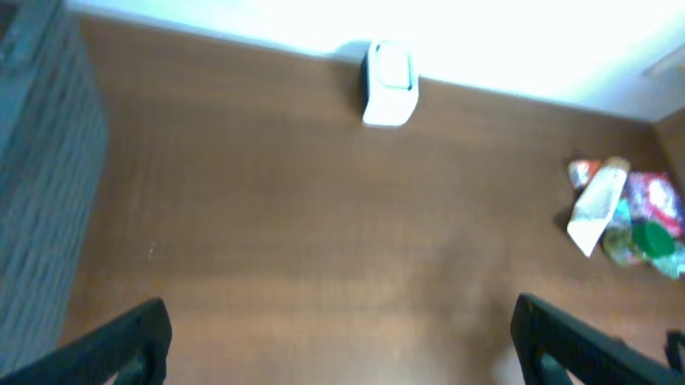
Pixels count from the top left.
The grey basket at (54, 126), left or right of the fingertips, and how much? [meters]
=> Left by 0.244 m.
Along the approach direction, how far is the grey basket past the fingertips? [meters]
=> 0.214 m.
